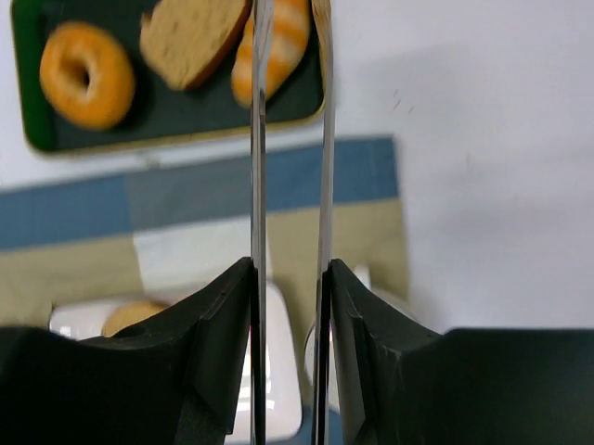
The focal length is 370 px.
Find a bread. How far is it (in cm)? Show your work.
Pixel: (188, 36)
Opposite edges: (140, 44), (233, 44)
Apparent size = 233 − 140 = 93 px
Actual size ≈ 8.9 cm
Distance = focal length × actual size / apparent size = 370 × 8.9 / 93 = 35.4 cm
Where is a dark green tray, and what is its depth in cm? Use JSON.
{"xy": [207, 111], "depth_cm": 36.3}
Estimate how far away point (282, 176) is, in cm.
35.2
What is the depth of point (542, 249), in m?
0.336
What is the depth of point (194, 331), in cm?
7.7
